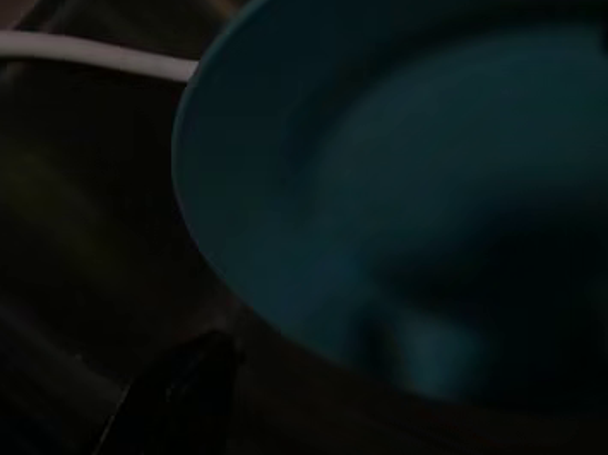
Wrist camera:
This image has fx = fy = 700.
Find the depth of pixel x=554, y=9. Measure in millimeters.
118 mm
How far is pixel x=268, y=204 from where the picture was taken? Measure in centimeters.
17.1 cm
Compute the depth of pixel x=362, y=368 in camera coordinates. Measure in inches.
8.3 in
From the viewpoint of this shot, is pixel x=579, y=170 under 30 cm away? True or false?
True
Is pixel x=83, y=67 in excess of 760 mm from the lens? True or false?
False
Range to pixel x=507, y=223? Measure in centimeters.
17.3 cm
